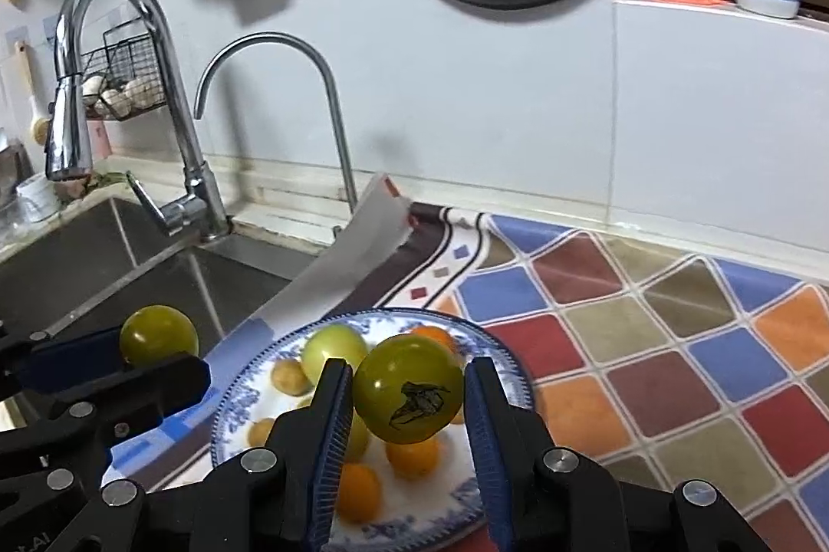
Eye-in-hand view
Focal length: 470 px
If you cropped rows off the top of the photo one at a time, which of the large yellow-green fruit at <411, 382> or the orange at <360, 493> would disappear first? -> the large yellow-green fruit
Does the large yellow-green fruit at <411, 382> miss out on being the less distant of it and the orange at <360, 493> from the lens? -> no
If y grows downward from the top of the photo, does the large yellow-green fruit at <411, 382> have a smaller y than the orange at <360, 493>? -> yes
